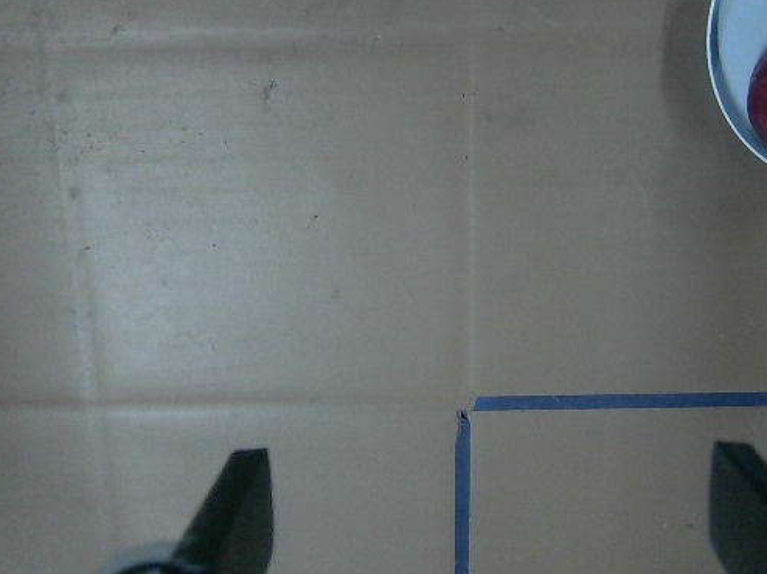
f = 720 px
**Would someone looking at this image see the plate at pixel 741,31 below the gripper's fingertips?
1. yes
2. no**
2

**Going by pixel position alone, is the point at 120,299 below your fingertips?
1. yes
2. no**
2

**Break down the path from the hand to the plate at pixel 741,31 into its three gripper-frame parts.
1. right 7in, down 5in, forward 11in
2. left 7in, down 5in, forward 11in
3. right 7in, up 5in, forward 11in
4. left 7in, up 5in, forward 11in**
3

